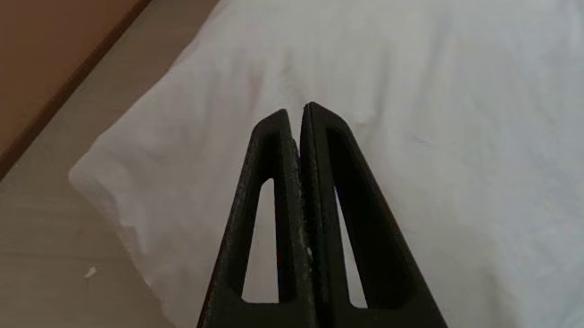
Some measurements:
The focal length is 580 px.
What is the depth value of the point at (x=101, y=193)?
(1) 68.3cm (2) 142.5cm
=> 1
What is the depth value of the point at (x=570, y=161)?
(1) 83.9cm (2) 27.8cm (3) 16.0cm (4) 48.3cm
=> 4
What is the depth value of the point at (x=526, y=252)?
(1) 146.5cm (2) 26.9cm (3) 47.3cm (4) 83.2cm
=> 3
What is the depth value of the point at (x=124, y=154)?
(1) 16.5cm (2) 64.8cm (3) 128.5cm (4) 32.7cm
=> 2
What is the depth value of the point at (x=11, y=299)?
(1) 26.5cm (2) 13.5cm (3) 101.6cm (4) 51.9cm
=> 3
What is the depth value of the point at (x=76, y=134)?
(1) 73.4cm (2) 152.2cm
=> 2
